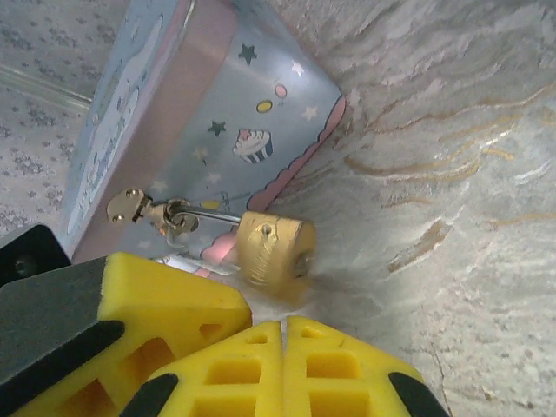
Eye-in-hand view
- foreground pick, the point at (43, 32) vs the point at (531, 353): the point at (531, 353)
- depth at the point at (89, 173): 17.7 cm
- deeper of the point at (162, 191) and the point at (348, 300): the point at (162, 191)
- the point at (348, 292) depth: 12.4 cm
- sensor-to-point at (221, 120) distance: 12.8 cm
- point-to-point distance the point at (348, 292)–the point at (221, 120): 7.9 cm
